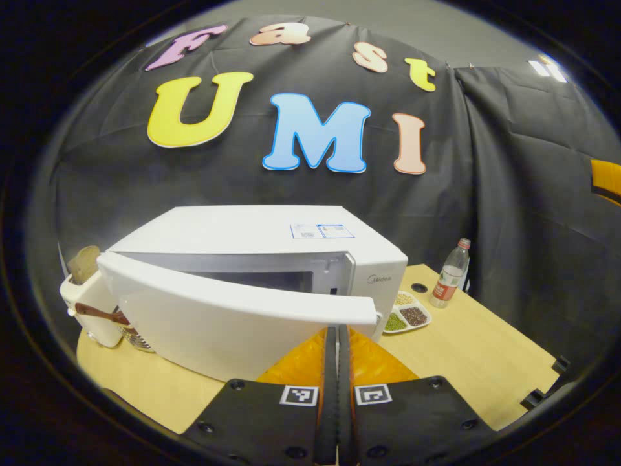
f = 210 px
**how far away is the spot at [321, 377] from the camera in this shot
(1) 28 cm
(2) 15 cm
(3) 54 cm
(4) 8 cm**
4

**If I drew a straight line from the spot at [208, 355] to the spot at [242, 321], how long would it be?
(1) 5 cm
(2) 10 cm**
2

**So is the spot at [506, 265] further from the camera than 140 cm, would you say?
(1) Yes
(2) No**
2

**how far away is the spot at [301, 143] from the camera in this shot
(1) 63 cm
(2) 30 cm
(3) 131 cm**
1

**Which lies at a shorter distance from the camera: the spot at [242, 321] or the spot at [208, 355]?
(1) the spot at [208, 355]
(2) the spot at [242, 321]**
2

